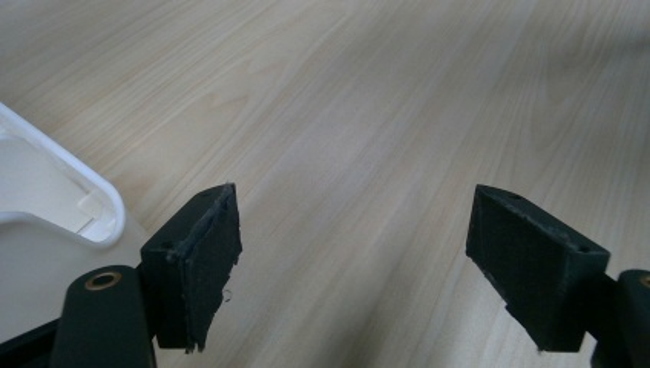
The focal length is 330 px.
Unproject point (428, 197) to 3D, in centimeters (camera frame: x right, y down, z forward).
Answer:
(5.4, 0.7, 17.2)

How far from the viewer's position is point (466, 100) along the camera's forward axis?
0.680 ft

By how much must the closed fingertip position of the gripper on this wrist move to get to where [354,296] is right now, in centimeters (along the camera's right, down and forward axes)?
(0.3, 4.3, 3.4)

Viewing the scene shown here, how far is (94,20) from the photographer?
10.41 inches

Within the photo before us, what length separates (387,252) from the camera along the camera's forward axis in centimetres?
15.7

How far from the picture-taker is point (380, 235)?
161 mm

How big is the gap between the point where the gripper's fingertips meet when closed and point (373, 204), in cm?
6.0

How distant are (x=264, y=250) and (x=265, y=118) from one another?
3.33 inches

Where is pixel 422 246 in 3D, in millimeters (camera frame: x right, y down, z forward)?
(47, 30, 158)

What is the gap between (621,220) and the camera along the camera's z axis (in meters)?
0.162

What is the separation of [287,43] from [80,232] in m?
0.176

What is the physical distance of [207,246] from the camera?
2.90 inches

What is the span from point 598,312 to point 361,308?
3.61 inches

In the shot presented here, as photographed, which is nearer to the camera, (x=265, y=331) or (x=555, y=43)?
(x=265, y=331)

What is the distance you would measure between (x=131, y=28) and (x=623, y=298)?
12.51 inches

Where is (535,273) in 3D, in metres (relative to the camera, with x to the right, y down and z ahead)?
(0.047, 0.020, 0.074)

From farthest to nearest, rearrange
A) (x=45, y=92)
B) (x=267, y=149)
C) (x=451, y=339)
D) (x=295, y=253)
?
1. (x=45, y=92)
2. (x=267, y=149)
3. (x=295, y=253)
4. (x=451, y=339)

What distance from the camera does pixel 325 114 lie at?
204mm

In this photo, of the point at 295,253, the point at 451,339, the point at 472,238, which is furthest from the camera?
the point at 295,253

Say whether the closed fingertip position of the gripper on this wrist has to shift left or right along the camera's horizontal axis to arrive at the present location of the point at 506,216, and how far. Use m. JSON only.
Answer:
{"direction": "right", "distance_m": 0.035}

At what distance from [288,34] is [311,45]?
2.2 centimetres

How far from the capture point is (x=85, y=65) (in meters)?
0.235

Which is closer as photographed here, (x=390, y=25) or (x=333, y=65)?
(x=333, y=65)

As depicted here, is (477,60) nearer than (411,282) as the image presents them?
No

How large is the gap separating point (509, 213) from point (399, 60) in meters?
0.174

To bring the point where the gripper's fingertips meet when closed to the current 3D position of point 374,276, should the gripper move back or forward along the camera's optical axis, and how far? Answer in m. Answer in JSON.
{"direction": "forward", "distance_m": 0.039}

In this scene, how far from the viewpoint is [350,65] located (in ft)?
0.746
